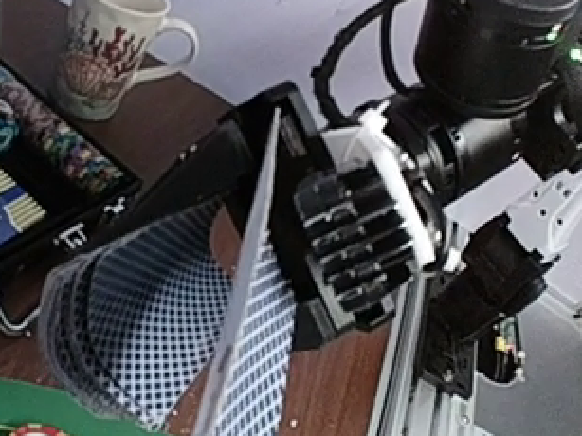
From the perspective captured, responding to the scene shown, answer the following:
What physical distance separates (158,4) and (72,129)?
16.2 cm

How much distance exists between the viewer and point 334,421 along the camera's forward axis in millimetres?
515

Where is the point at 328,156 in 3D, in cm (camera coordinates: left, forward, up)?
(-1.4, 23.3, 2.2)

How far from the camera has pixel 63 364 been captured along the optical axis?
0.180 metres

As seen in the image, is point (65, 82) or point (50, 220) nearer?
point (50, 220)

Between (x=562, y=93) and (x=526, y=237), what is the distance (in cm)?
32.5

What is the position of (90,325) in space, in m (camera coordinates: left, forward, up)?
(0.057, 0.174, -0.031)

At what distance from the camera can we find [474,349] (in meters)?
0.679

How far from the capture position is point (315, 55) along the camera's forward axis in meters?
0.794

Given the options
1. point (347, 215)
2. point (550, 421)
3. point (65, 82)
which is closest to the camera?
point (347, 215)

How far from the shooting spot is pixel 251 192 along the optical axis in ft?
0.780

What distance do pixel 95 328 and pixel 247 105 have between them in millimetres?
107

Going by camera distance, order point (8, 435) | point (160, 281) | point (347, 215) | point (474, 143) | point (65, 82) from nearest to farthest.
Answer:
point (347, 215) < point (160, 281) < point (474, 143) < point (8, 435) < point (65, 82)

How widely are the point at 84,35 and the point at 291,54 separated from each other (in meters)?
0.316

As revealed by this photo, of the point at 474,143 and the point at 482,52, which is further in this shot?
the point at 474,143

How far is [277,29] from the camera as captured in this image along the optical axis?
78.9cm

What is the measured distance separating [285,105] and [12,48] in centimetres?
53.0

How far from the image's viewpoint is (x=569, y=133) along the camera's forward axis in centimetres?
28.1

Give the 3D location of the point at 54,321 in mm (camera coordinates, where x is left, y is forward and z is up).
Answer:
(69, 179, -32)

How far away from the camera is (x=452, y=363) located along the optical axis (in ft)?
2.088

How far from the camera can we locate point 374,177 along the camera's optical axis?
0.160m

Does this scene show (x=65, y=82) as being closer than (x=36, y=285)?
No

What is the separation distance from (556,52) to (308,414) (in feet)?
1.199
